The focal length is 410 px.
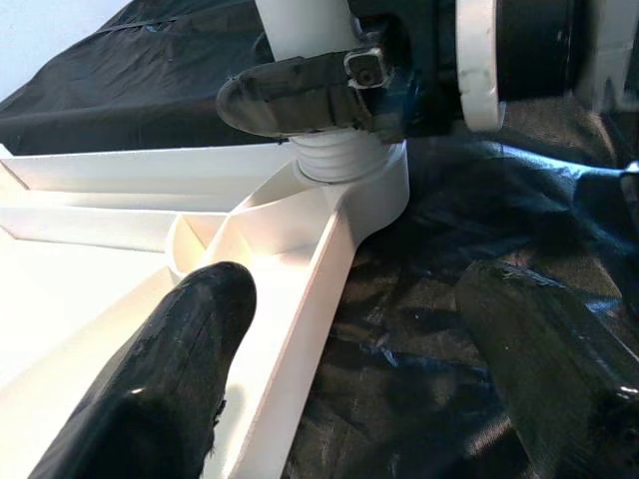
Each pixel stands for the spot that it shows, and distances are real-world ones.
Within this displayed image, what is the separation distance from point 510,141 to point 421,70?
118mm

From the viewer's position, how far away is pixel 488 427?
0.131 meters

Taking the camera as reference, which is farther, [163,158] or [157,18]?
[157,18]

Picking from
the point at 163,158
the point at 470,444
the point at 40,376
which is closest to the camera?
the point at 470,444

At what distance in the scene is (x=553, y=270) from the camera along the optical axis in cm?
16.2

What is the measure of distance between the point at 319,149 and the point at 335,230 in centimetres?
3.5

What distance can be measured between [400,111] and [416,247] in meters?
0.075

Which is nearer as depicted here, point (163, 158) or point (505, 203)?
point (505, 203)

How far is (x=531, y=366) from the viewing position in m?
0.072

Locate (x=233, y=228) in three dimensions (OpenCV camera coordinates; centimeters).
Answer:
(-4.3, -0.5, 19.0)

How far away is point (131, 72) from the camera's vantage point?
0.461 m

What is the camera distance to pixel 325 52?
135 mm

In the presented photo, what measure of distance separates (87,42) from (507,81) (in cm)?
70.1

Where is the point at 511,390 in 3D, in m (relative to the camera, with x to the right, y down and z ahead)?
(0.037, 0.030, 0.079)

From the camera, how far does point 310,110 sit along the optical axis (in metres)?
0.139

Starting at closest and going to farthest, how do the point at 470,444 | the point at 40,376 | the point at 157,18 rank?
the point at 470,444, the point at 40,376, the point at 157,18

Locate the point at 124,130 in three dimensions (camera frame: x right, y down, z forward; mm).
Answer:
(-166, -90, 333)

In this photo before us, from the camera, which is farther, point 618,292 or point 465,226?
point 465,226

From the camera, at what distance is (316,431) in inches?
5.73

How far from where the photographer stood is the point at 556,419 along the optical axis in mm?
66

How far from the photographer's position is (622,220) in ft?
0.553

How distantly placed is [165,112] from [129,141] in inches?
1.44

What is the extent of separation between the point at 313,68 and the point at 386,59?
0.97 inches
